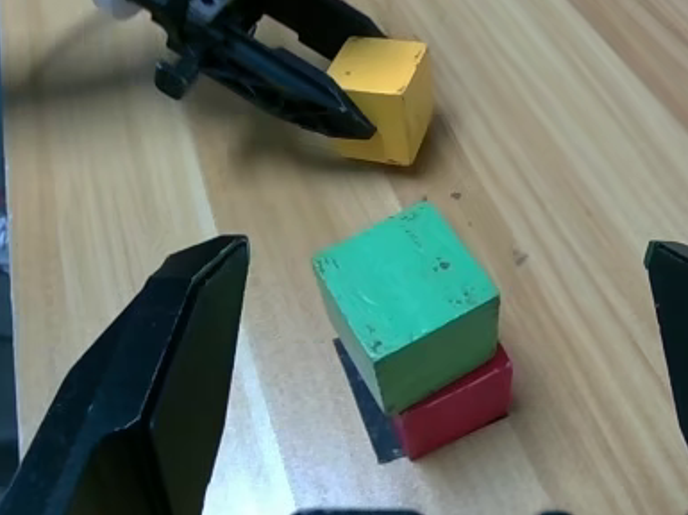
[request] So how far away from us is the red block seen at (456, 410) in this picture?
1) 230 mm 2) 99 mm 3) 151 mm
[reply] 1
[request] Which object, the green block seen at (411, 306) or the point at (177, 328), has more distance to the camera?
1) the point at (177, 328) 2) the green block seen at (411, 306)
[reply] 2
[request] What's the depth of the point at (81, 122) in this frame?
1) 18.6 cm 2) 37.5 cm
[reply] 2
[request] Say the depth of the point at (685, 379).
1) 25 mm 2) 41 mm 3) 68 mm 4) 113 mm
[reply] 4
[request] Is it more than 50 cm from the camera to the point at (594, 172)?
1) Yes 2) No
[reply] 2
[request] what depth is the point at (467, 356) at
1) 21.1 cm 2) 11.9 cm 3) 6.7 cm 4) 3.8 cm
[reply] 1
